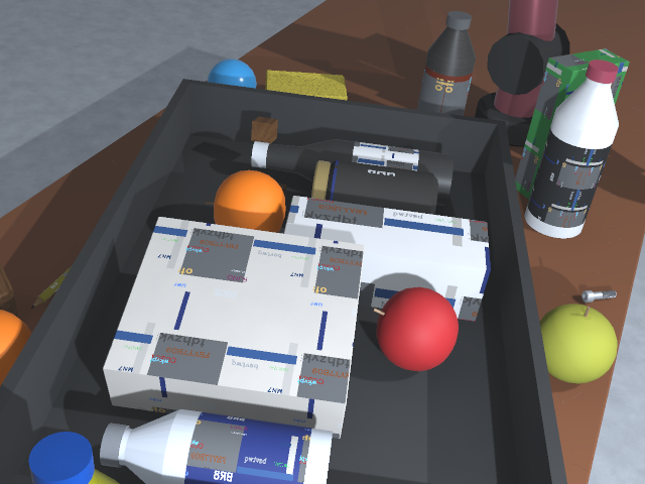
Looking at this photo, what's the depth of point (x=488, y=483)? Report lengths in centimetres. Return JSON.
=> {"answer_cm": 61.8}
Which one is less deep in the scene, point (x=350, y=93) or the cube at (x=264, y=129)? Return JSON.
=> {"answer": "cube at (x=264, y=129)"}
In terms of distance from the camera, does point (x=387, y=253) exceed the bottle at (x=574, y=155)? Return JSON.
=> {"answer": false}
